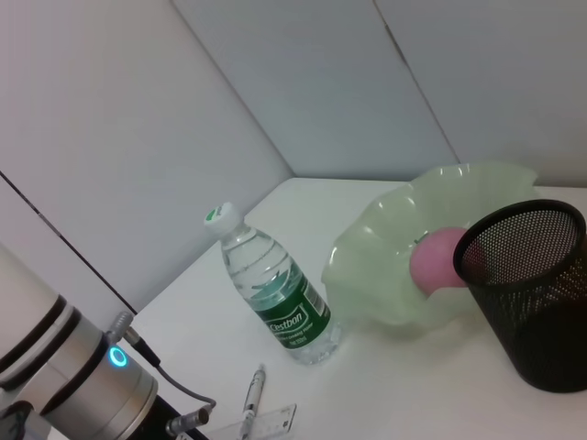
Q1. Need the bottle at (276,293)'s length.
A1. 18.1 cm.

Q2. the bottle at (276,293), width
A2. 5.9 cm.

Q3. Depth-wise, the green fruit plate at (385,267) or the pink peach at (437,261): which comes first?
A3. The pink peach.

Q4. Estimate depth: the bottle at (276,293).
A4. 50.3 cm.

